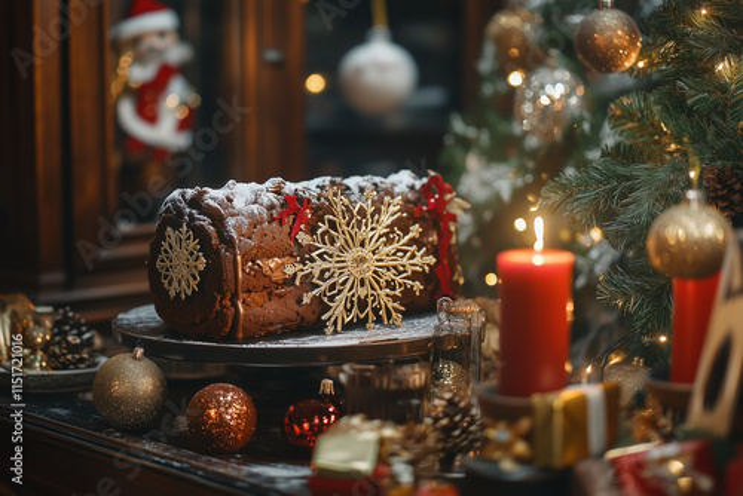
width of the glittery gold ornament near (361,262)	13 centimetres
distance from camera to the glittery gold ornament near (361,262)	130 centimetres
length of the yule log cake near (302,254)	30 centimetres
